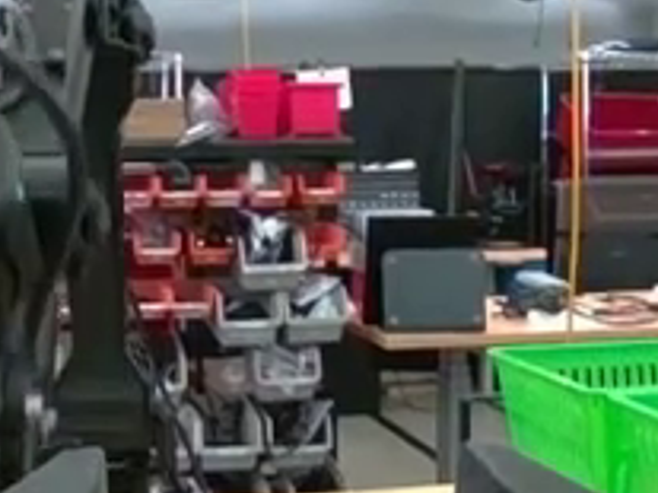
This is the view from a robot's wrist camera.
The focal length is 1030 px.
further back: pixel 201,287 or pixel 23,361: Pixel 201,287.
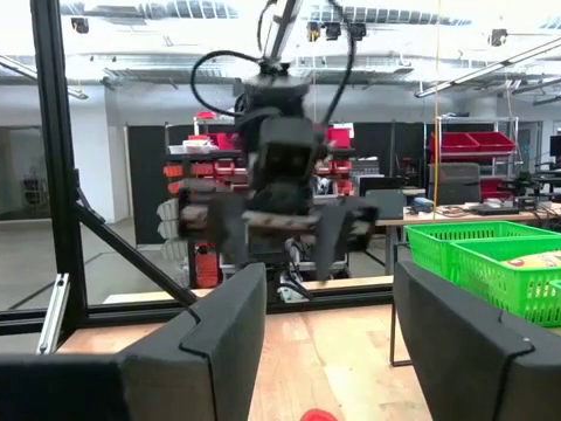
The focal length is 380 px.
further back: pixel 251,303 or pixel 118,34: Pixel 118,34.
